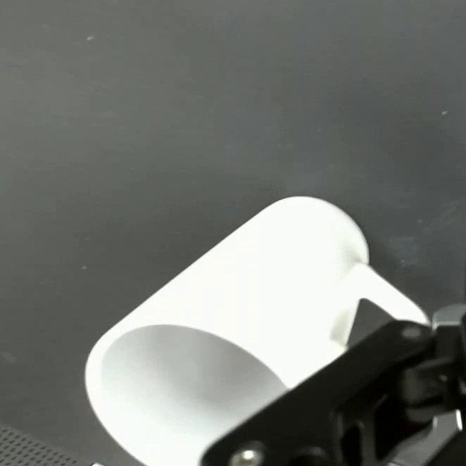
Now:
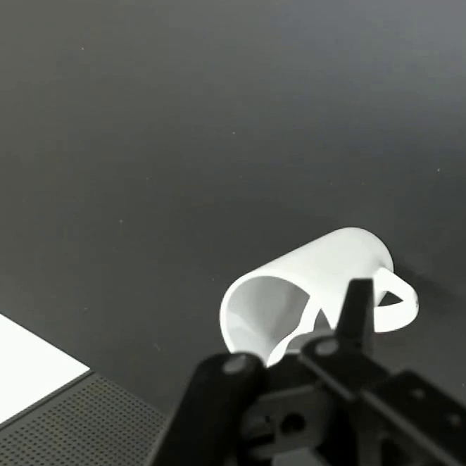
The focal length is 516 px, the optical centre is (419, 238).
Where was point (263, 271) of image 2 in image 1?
[169, 317]
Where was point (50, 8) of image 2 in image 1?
out of view
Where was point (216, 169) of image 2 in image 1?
[74, 98]
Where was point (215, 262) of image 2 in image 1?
[88, 242]
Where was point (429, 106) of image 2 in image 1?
[439, 6]
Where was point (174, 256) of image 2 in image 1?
[21, 232]
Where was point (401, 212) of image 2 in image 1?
[385, 175]
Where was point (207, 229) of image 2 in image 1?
[70, 193]
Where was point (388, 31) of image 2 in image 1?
out of view
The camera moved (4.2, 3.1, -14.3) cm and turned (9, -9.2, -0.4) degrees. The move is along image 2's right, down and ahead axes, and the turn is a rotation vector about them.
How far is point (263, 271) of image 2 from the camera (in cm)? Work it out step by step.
Same point in image 1: (169, 317)
Lens distortion: small
Corrected for the turn = (169, 317) rotated by (-9, 9.2, 0.4) degrees = (257, 394)
Parallax in y = 394 - 271 = 123 px
Pixels from centre = 394 - 238 = 156 px
Depth = (focal length * move down - pixels from centre * move ahead) / parallax = (516 * 3.1 - 156 * (-14.3)) / 123 = (1599.6 - (-2230.8)) / 123 = 3830.4 / 123 = 31.1 cm
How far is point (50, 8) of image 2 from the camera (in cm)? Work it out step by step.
Same point in image 1: out of view, so can't triangulate
Depth: about 45.7 cm
